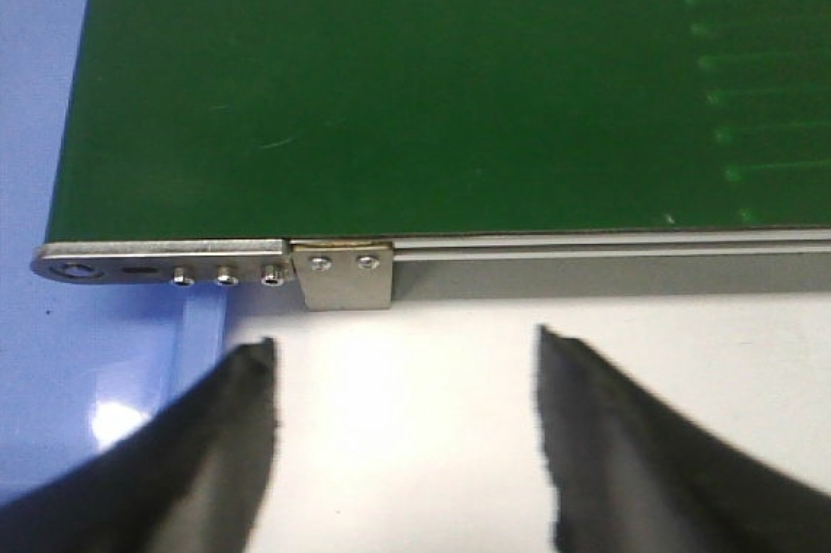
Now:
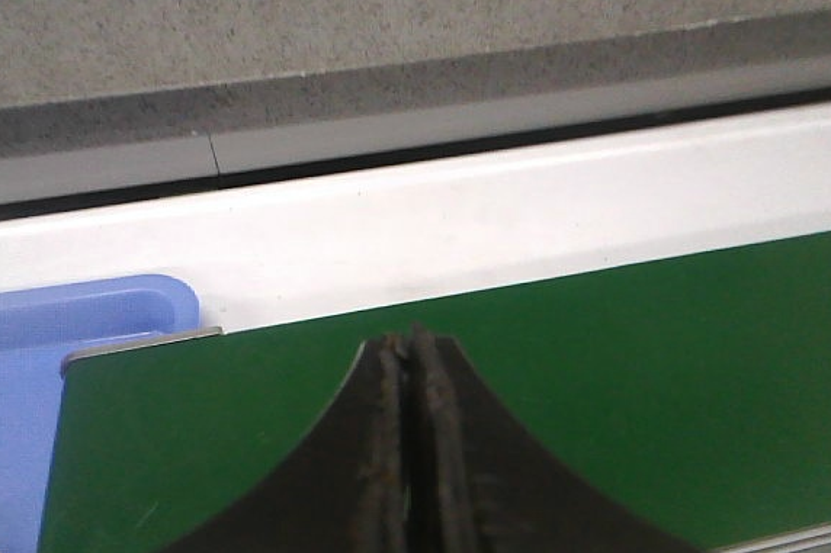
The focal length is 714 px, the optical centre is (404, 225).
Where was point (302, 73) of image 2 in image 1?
out of view
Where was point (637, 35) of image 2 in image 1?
out of view
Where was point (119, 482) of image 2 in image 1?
[206, 28]
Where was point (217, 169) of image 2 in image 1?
out of view
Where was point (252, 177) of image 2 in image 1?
out of view
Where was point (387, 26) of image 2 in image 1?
out of view
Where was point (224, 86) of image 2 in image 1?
out of view
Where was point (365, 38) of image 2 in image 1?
out of view
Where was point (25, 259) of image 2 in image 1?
out of view
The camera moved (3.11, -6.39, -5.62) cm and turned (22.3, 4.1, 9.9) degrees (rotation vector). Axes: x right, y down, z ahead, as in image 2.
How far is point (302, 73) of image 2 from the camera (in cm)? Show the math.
Same point in image 1: out of view, so can't triangulate
Depth ~ 46.3 cm
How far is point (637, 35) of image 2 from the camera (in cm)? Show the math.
Same point in image 1: out of view, so can't triangulate
Depth ~ 48.9 cm
